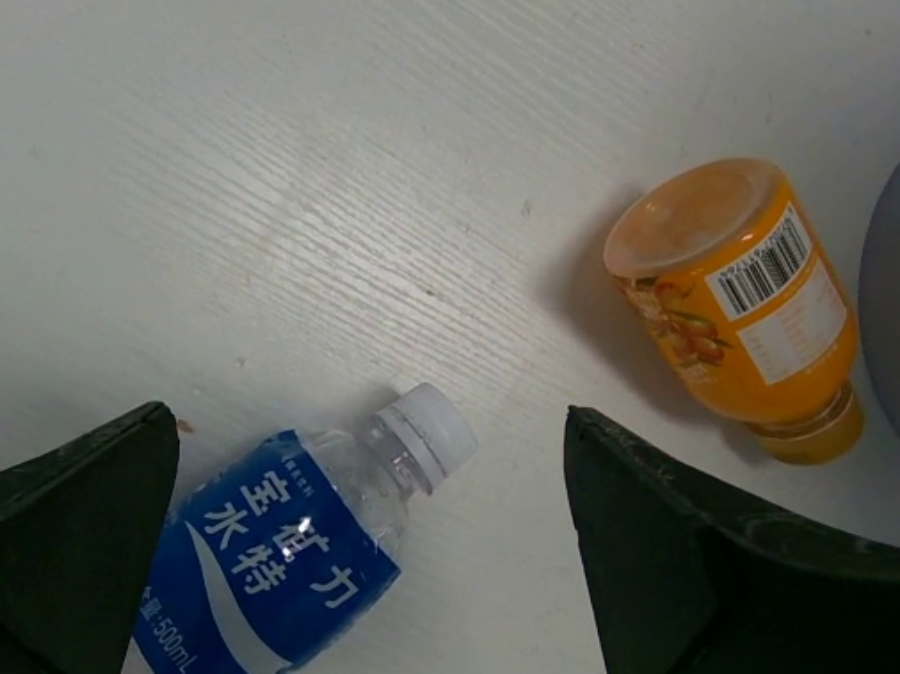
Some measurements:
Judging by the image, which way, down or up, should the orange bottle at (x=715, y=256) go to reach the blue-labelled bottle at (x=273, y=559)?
down
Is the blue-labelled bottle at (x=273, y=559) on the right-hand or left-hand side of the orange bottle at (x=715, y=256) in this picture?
left
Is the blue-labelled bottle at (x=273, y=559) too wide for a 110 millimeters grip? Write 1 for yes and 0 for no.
0
